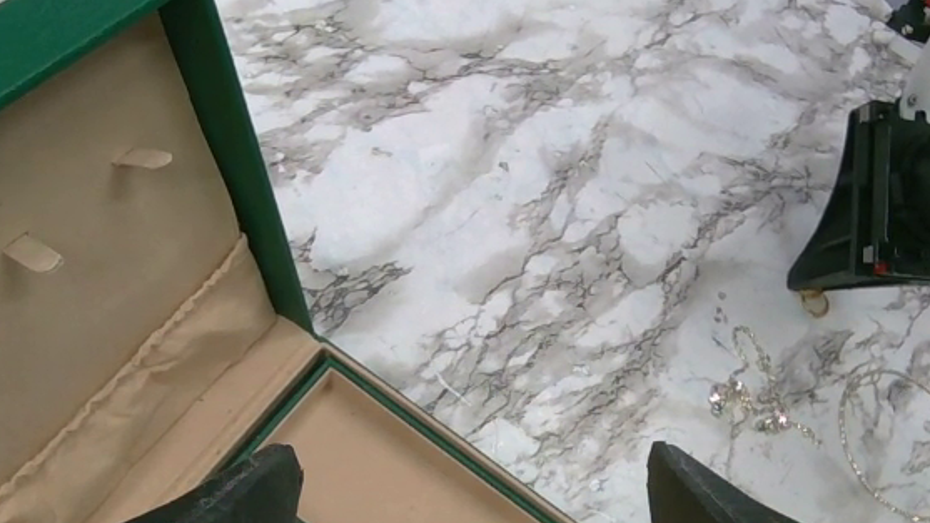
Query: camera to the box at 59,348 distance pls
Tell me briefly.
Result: I'd say 22.5cm.
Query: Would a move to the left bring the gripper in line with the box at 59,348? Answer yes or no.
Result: Yes
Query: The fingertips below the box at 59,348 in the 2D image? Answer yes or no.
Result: Yes.
